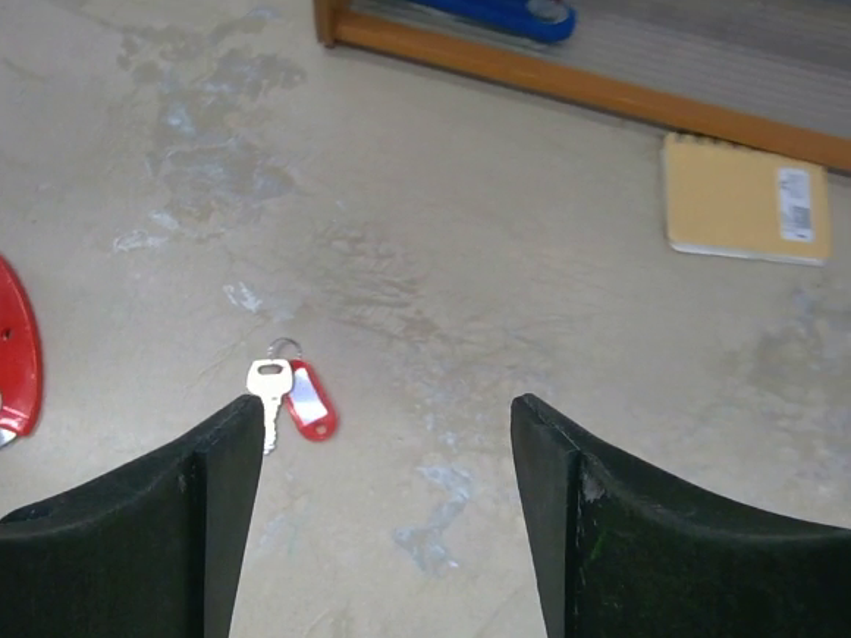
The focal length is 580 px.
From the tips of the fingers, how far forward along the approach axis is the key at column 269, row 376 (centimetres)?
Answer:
11.2 cm
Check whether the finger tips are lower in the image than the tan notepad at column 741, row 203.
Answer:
yes
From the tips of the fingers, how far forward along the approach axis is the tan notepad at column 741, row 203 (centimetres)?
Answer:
22.1 cm
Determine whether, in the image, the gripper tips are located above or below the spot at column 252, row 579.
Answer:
above
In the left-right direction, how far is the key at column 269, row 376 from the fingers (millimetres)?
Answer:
69 mm to the left
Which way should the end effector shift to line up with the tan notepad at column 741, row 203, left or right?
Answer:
right
